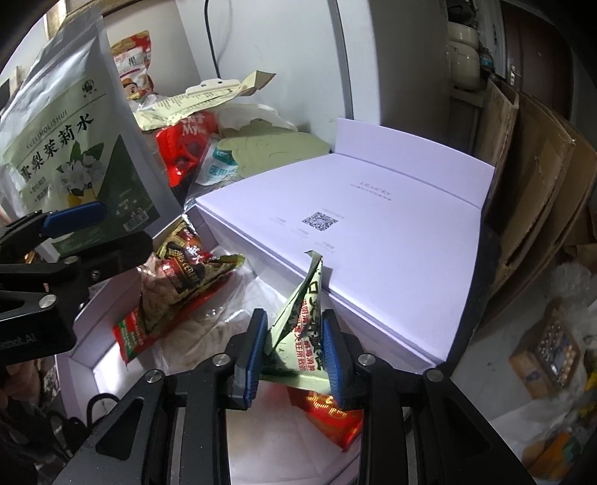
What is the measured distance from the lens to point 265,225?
15.8 cm

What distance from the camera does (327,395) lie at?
10.4 cm

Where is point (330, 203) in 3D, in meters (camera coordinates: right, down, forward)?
(0.030, -0.041, 0.182)

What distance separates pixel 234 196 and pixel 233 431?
0.189 meters

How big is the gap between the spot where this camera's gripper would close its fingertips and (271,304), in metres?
0.051

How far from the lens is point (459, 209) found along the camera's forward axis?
0.626ft

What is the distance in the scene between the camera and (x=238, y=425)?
12.2cm

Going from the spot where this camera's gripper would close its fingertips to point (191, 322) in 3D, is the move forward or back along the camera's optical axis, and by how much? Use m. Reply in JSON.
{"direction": "forward", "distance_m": 0.034}

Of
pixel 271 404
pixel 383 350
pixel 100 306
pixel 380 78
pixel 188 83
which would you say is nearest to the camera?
pixel 383 350

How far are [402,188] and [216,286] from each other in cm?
20.5

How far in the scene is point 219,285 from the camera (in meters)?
0.181

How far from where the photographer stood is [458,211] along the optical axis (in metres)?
0.187

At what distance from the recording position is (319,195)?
0.194 meters

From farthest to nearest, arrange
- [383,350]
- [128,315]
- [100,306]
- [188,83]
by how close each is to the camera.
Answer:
[188,83] → [128,315] → [100,306] → [383,350]

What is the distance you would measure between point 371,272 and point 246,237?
85mm

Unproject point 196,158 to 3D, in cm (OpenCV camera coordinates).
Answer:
(-11.4, -11.2, 23.5)

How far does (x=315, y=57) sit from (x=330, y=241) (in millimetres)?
276

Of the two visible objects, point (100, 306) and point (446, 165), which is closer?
point (100, 306)

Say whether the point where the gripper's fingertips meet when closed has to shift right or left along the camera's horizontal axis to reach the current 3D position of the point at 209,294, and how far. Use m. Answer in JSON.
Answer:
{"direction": "left", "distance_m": 0.069}

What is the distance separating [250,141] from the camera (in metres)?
0.280

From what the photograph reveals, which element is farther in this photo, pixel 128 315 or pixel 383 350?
pixel 128 315

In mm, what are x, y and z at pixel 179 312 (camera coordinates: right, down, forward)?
(-88, 44, 157)

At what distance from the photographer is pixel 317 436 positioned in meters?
0.112

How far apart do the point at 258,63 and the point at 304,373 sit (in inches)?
17.60

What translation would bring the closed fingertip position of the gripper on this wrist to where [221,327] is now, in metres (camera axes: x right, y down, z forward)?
(-0.057, 0.019, 0.036)

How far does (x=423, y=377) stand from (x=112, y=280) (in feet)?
0.744
